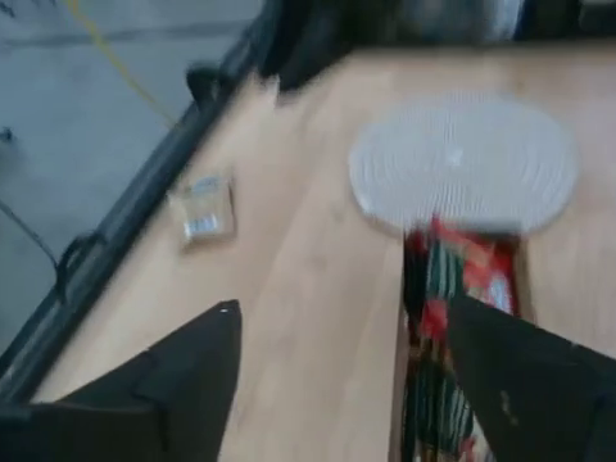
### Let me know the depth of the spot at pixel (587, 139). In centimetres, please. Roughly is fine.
approx. 37 centimetres

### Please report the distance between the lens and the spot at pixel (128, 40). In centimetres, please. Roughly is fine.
approx. 290 centimetres

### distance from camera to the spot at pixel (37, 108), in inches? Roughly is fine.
approx. 103 inches

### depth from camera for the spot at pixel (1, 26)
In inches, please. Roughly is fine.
approx. 150 inches

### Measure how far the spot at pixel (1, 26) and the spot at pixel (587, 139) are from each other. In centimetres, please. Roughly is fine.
approx. 499 centimetres

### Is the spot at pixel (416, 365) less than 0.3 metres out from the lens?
yes

